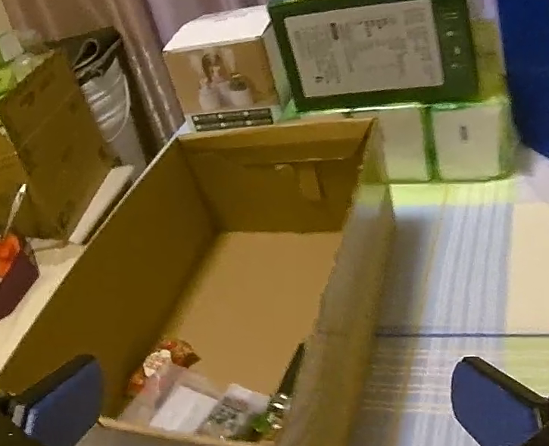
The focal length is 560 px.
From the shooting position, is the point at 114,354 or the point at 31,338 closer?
the point at 31,338

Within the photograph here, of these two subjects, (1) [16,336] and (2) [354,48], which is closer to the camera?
(2) [354,48]

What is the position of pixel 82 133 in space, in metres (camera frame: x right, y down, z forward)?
(-0.539, -0.251, 1.517)

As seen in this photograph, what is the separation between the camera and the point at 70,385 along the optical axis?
0.339ft

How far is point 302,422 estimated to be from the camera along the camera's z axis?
29.1cm

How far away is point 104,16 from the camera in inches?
68.41

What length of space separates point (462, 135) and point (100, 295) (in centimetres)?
38.9

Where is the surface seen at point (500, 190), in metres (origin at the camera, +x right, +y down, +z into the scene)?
(0.241, -0.035, 0.571)

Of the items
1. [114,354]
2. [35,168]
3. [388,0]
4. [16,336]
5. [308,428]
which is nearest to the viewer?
[308,428]

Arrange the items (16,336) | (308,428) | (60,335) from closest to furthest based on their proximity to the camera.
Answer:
(308,428), (60,335), (16,336)

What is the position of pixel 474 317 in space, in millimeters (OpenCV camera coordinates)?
(168, 79, 452)

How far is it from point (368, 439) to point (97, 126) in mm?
1426

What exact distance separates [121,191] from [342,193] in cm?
111.6

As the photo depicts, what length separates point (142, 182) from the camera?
0.523m

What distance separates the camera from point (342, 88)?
58.3 cm

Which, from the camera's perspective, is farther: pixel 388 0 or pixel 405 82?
pixel 405 82

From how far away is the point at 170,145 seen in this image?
22.29 inches

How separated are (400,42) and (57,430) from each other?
1.684 feet

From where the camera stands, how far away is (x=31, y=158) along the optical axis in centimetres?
126.8

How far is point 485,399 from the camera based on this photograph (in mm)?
109

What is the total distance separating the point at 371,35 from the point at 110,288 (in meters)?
0.344

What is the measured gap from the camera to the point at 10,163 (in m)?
1.225

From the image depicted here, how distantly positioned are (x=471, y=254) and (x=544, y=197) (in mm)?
114
